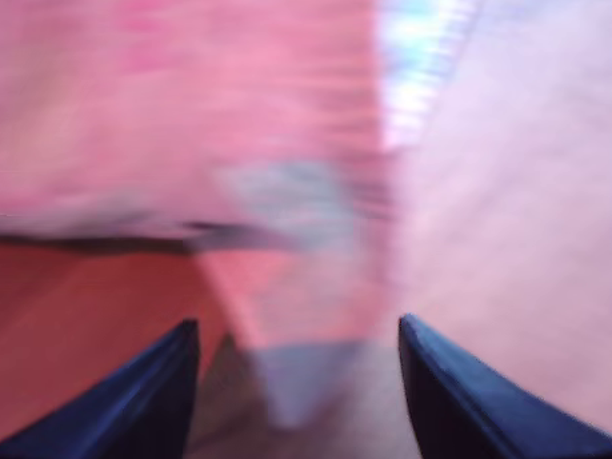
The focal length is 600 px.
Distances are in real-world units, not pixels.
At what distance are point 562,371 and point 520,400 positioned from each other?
0.213ft

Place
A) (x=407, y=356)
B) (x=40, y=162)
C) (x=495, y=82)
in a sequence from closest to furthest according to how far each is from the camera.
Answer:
(x=407, y=356)
(x=40, y=162)
(x=495, y=82)

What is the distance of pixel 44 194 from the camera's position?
0.501 feet

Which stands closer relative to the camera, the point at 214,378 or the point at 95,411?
the point at 95,411

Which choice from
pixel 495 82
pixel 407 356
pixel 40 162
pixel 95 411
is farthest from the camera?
pixel 495 82

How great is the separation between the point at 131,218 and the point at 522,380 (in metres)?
0.10

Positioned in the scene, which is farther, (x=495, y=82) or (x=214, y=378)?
(x=495, y=82)

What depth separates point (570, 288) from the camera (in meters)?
0.16

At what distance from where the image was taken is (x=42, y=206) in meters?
0.15

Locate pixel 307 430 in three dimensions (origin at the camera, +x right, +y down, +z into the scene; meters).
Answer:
(0.000, 0.049, 0.152)

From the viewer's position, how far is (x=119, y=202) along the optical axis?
149 millimetres

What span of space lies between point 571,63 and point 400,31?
6.0cm

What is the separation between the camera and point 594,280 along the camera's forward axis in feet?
0.54

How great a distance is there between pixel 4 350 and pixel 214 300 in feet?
0.21

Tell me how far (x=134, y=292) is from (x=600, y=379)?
126 mm

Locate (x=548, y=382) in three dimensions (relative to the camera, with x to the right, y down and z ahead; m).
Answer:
(0.058, 0.037, 0.151)

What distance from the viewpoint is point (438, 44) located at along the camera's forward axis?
22.0 cm

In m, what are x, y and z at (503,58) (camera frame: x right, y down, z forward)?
(0.068, -0.060, 0.211)

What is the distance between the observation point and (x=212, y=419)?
15.6 cm

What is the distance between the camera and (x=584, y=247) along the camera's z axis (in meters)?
0.17

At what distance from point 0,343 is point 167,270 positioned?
0.05 meters

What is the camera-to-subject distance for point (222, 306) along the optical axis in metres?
0.17
